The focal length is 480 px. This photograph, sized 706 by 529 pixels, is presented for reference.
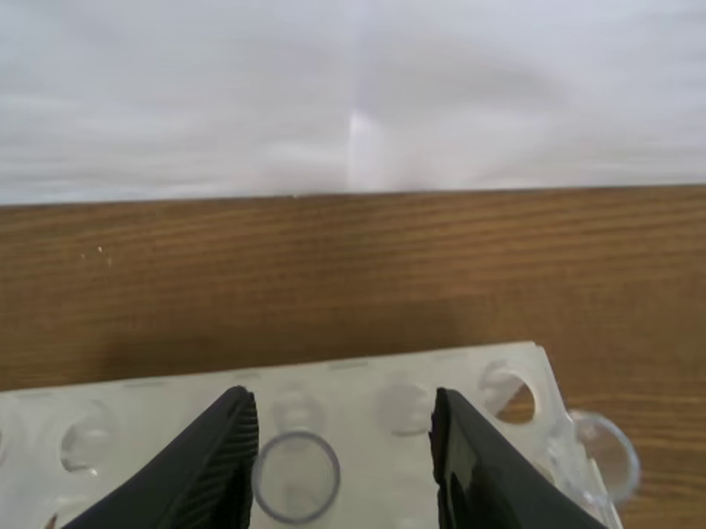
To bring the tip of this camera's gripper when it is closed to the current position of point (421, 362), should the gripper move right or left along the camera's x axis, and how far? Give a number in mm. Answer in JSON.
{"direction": "right", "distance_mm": 23}

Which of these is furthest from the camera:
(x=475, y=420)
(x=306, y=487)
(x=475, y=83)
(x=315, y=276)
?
(x=315, y=276)

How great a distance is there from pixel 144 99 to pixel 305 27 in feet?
0.297

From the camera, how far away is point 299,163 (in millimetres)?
281

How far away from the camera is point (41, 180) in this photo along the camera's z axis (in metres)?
0.283

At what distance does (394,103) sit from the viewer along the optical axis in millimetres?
253

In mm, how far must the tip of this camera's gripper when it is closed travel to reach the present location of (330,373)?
48

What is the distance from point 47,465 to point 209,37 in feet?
0.595

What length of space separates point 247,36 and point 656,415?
0.263m

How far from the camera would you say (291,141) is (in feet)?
0.880

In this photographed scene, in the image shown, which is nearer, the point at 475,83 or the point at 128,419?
the point at 128,419

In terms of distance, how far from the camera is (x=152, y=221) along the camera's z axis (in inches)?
11.53

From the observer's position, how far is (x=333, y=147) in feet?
0.898

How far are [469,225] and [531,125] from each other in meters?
0.066

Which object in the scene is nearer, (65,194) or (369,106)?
(369,106)

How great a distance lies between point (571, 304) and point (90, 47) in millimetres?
274

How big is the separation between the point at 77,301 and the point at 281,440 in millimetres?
185

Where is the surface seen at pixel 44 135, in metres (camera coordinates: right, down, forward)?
(-0.167, -0.070, 0.256)

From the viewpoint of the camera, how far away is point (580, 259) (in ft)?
0.934

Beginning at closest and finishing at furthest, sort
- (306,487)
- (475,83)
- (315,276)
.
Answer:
(306,487)
(475,83)
(315,276)

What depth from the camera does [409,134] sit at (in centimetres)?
27.0

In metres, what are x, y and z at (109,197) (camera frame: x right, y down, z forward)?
(-0.153, -0.042, 0.298)

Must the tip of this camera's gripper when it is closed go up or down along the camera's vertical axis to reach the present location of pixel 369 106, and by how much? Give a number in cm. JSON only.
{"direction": "up", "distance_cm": 11.4}

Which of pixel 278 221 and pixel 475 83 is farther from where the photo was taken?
pixel 278 221

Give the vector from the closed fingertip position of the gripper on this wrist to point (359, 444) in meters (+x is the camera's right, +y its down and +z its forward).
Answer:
(0.004, 0.019, 0.036)

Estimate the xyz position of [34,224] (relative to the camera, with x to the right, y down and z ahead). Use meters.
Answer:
(-0.196, -0.025, 0.290)

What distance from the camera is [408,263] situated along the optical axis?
279mm
